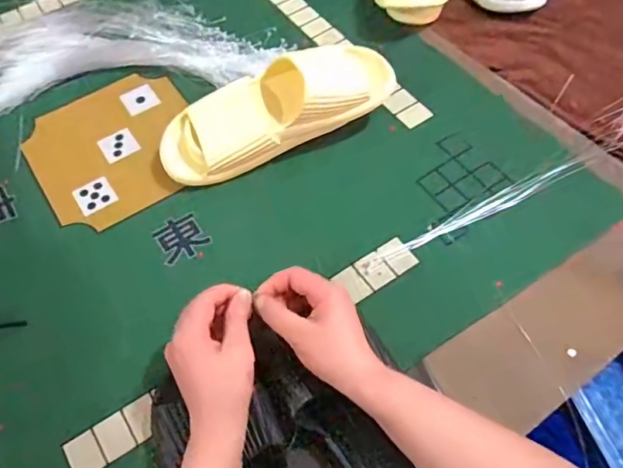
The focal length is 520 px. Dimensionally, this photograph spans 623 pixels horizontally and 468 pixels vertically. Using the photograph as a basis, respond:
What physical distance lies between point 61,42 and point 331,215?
1.586ft

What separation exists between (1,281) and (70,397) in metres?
0.164

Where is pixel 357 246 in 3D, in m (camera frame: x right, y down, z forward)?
(0.051, 0.014, 0.593)

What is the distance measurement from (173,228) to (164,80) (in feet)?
0.787

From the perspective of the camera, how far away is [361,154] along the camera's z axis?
0.660m

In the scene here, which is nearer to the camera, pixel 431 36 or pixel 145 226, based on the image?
pixel 145 226

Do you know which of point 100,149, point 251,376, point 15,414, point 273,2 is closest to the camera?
point 251,376

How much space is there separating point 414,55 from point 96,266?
0.488 meters

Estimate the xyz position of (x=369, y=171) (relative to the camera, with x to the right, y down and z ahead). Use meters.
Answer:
(0.070, -0.075, 0.648)

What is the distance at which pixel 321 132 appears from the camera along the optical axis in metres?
0.613

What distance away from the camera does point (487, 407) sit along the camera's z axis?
0.691 metres

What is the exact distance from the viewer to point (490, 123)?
0.661 metres

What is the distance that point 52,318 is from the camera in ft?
1.744

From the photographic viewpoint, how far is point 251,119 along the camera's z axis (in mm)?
605

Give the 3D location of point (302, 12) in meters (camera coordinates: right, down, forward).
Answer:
(-0.015, -0.332, 0.804)

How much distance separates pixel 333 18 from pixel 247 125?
0.295 m

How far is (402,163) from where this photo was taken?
0.647m

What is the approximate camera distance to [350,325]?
17.53 inches

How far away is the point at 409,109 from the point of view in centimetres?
68.0

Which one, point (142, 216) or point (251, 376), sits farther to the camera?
point (142, 216)

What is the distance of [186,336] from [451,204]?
0.343 metres

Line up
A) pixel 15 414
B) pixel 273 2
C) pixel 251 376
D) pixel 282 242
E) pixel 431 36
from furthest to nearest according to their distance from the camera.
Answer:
pixel 273 2 > pixel 431 36 > pixel 282 242 > pixel 15 414 > pixel 251 376

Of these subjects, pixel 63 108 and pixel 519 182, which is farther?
pixel 63 108
